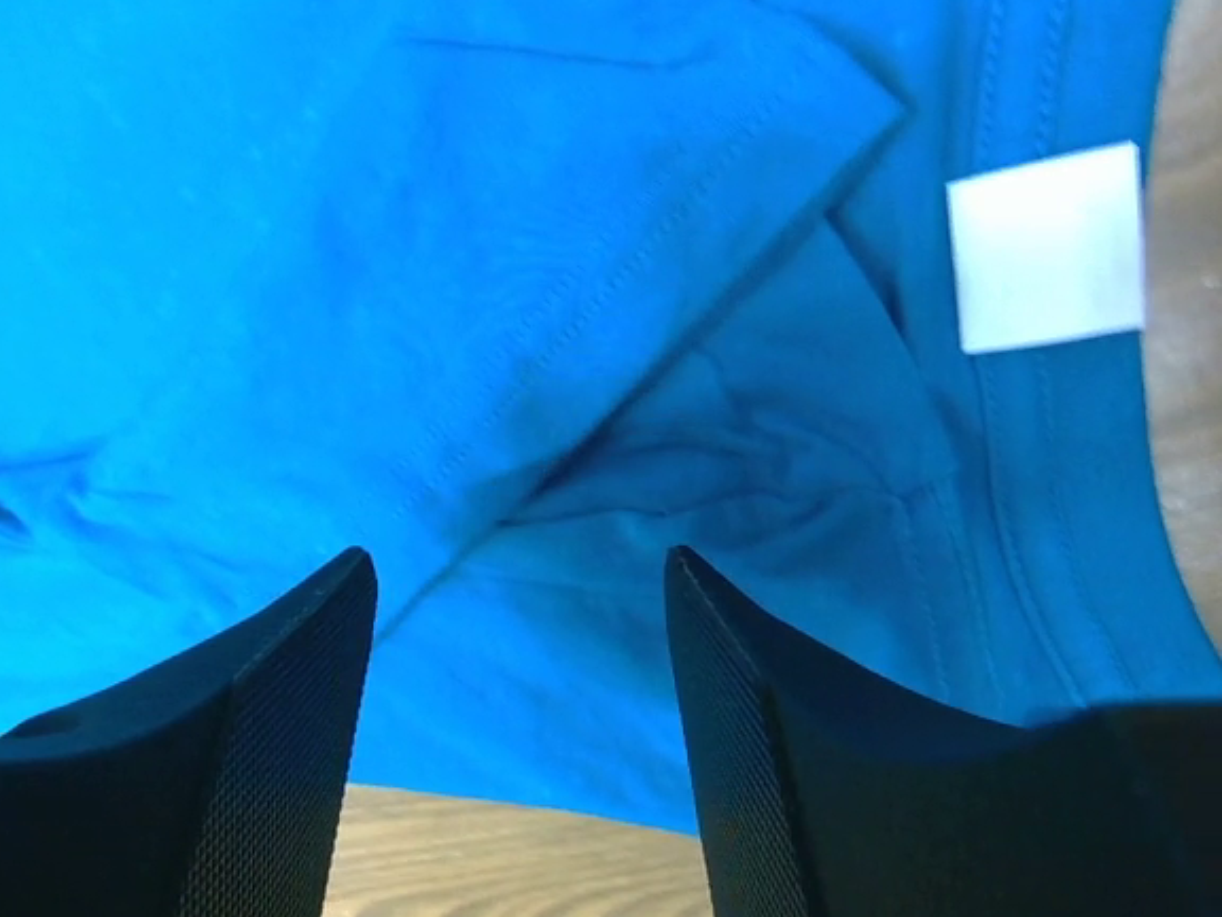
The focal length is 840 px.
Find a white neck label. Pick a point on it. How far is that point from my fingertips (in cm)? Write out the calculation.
Where the fingertips would meet: at (514, 567), depth ≈ 14.9 cm
White neck label: at (1046, 247), depth ≈ 12.1 cm
Forward = object depth − fingertip depth = 12.1 − 14.9 = -2.8 cm
Right of the fingertips ≈ 7.9 cm
Down from the fingertips ≈ -5.0 cm
Straight-line distance = √(forward² + right² + down²) = √((-2.8)² + 7.9² + (-5.0)²) = 9.8 cm
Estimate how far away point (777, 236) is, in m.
0.138
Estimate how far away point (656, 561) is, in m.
0.166
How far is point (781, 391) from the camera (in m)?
0.146
